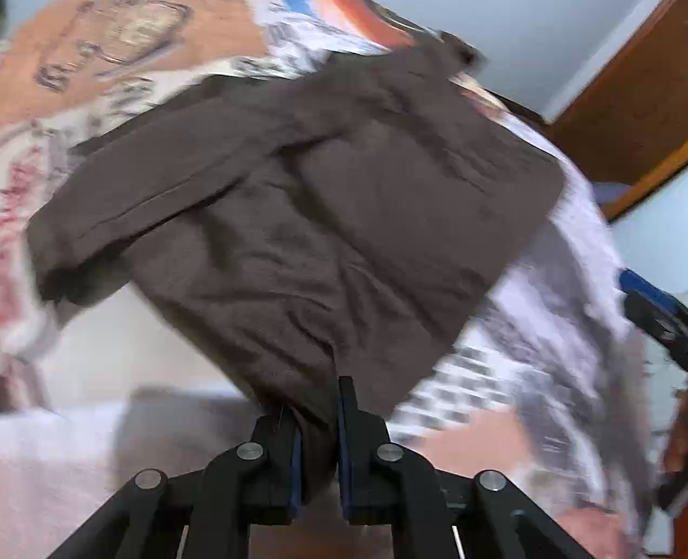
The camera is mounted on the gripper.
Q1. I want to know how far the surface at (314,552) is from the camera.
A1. ~8.7cm.

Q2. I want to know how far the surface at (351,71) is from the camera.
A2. ~22.1cm.

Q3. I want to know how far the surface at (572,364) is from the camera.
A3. ~21.2cm.

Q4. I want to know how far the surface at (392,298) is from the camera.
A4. ~14.0cm.

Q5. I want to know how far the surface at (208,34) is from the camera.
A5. ~29.4cm.

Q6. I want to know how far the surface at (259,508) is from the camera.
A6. ~5.7cm.

